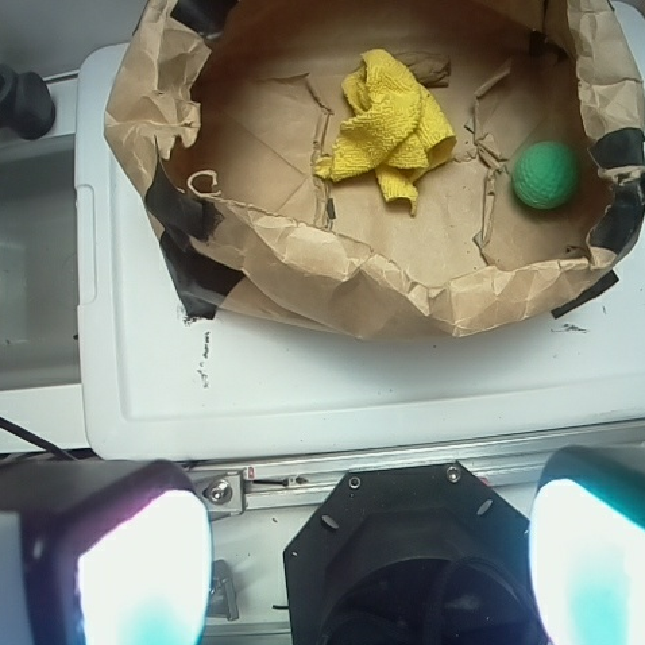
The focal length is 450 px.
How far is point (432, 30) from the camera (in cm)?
28.9
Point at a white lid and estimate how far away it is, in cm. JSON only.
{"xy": [348, 391], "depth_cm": 28.5}
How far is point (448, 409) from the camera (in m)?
0.283
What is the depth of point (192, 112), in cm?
20.6
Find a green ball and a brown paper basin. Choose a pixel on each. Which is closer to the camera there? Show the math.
Green ball: at (544, 177), depth ≈ 26.3 cm
Brown paper basin: at (348, 282), depth ≈ 18.0 cm
Compare the depths: 18.0 < 26.3
Answer: brown paper basin
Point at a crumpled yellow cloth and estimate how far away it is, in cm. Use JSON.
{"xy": [386, 124], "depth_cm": 24.8}
